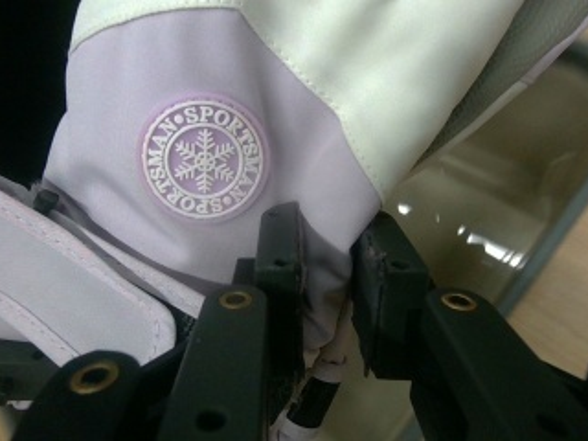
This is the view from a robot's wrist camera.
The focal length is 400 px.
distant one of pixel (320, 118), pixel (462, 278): Pixel (462, 278)
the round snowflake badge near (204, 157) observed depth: 8.7 centimeters
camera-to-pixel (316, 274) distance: 9.5 centimeters
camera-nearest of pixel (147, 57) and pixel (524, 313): Pixel (147, 57)
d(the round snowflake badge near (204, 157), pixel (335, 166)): 2.9 centimeters
